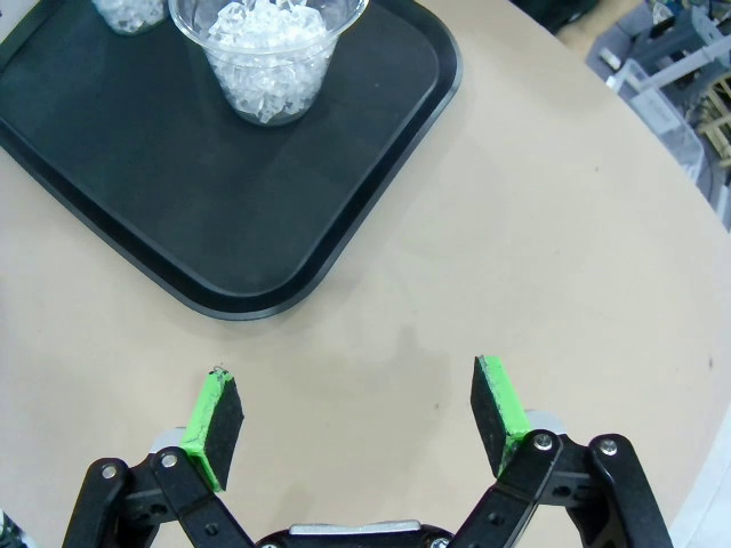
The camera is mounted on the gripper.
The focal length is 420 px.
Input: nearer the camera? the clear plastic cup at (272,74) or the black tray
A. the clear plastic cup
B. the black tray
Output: A
